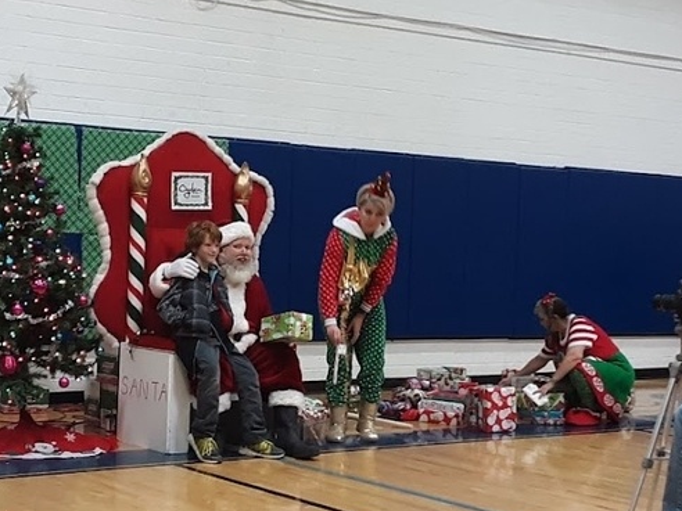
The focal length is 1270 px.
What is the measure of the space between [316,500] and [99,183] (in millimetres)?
2825

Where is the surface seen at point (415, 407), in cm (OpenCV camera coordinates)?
(53, 111, 925)

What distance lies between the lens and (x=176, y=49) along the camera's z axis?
9.53m

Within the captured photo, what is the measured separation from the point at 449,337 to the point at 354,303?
11.8ft

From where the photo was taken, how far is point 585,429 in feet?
30.1

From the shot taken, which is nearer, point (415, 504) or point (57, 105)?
point (415, 504)

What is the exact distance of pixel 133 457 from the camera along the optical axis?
7.02 m

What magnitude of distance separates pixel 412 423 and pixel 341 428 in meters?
1.32

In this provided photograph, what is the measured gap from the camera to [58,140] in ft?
28.8

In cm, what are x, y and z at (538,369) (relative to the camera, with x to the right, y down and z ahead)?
(152, 89, 1007)

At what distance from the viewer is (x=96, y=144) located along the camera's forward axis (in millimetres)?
8986

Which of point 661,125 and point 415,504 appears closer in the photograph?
point 415,504

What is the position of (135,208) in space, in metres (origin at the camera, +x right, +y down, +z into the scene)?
(-1.32, -0.30, 8.00)

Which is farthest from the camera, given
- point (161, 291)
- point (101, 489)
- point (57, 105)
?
point (57, 105)

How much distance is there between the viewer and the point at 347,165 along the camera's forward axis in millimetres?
10339

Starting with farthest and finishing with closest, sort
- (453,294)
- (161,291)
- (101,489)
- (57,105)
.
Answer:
(453,294) > (57,105) > (161,291) > (101,489)

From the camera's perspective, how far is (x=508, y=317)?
11472 mm

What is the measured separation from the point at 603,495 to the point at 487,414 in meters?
2.17

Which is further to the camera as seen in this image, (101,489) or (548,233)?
(548,233)

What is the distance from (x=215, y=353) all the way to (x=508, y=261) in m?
4.86

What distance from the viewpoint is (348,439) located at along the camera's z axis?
315 inches

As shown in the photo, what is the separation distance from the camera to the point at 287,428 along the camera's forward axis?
24.4 feet

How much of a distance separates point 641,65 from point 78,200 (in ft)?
20.6
